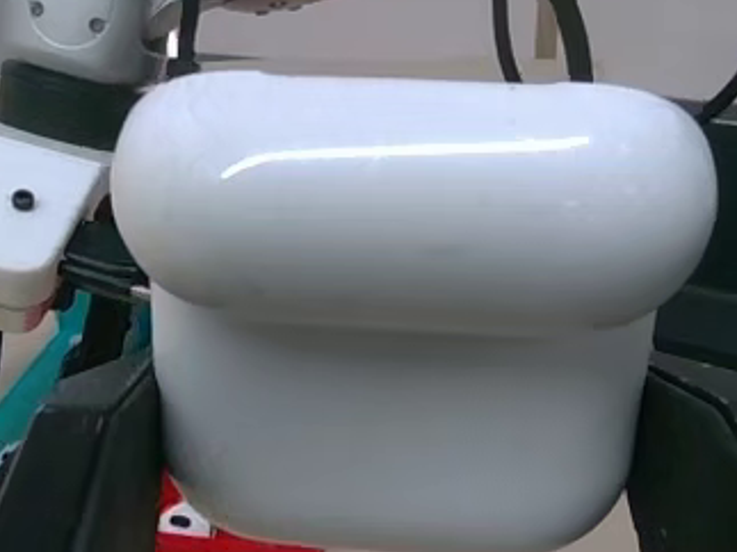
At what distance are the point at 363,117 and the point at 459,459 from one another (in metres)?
0.034

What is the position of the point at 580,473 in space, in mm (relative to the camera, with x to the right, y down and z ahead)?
(20, 19, 87)

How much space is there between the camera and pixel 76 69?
25.5 centimetres

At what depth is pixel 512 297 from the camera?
0.243 feet

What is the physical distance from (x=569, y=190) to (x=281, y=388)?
0.032 meters

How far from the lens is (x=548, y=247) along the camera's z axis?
0.236 ft

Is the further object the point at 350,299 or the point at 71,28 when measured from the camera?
the point at 71,28

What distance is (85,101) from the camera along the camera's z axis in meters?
0.259

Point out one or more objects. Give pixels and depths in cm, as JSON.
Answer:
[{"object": "white case", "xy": [414, 334], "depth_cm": 8.4}]

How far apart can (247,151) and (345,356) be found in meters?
0.022

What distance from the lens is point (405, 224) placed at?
0.238 feet

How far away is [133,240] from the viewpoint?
0.253 feet

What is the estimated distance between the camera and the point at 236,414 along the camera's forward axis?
3.41 inches

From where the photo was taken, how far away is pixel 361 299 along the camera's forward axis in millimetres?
76

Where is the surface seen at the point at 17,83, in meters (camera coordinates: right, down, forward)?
(-0.100, -0.055, 0.254)
